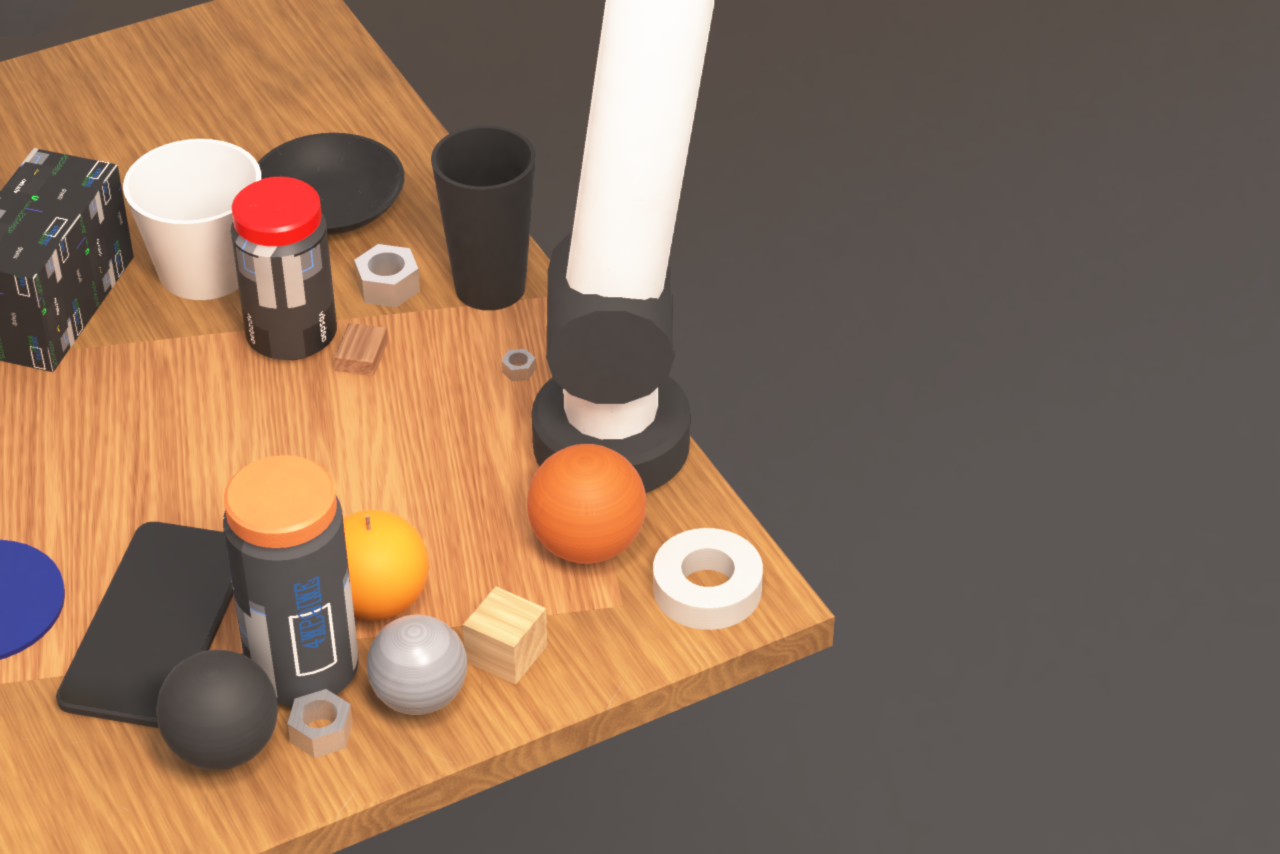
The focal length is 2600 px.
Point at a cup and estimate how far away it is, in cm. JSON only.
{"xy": [486, 211], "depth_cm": 167.3}
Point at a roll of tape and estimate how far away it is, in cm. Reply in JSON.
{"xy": [707, 600], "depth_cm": 152.5}
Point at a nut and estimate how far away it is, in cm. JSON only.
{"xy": [315, 711], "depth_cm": 147.9}
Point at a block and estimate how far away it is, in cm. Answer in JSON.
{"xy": [361, 349], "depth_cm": 169.2}
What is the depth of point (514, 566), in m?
1.571
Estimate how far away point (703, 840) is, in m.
2.368
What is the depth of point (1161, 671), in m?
2.515
